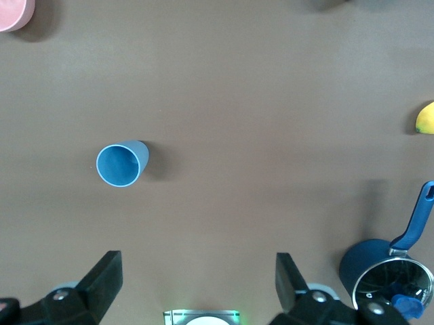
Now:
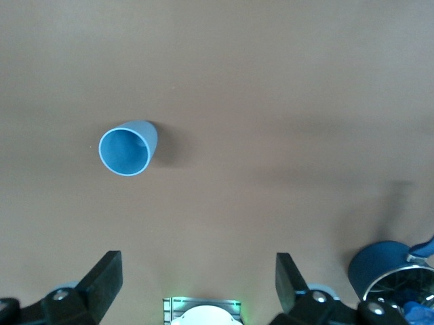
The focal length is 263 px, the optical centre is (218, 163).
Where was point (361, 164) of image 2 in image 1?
[334, 166]
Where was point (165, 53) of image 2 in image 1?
[151, 81]
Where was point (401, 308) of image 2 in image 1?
[391, 302]
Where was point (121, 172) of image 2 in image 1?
[115, 184]
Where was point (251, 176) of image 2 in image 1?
[235, 184]
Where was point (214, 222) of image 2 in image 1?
[206, 231]
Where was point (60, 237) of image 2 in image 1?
[65, 255]
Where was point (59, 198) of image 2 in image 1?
[64, 217]
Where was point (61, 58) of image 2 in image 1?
[65, 92]
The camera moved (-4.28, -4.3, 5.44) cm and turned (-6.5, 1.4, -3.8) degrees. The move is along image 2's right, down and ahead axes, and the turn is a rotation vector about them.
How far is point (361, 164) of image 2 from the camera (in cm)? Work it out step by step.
Match in image 1: (334, 166)
Lens distortion: small
With the camera's turn undone = (334, 166) rotated by (6.5, -1.4, 3.8) degrees = (327, 144)
Parallax in x = 327 - 361 = -34 px
Pixels from centre = 327 - 218 = 109 px
Depth = (focal length * move right - pixels from centre * move ahead) / parallax = (263 * (-4.28) - 109 * 5.44) / (-34) = (-1125.64 - 592.96) / (-34) = -1718.6 / (-34) = 50.5 cm
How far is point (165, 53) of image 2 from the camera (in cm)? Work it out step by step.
Match in image 1: (151, 81)
Lens distortion: small
With the camera's turn undone = (151, 81) rotated by (6.5, -1.4, 3.8) degrees = (148, 41)
Parallax in x = 148 - 165 = -17 px
Pixels from centre = 148 - 218 = -70 px
Depth = (focal length * move right - pixels from centre * move ahead) / parallax = (263 * (-4.28) - (-70) * 5.44) / (-17) = (-1125.64 - (-380.8)) / (-17) = -744.84 / (-17) = 43.8 cm
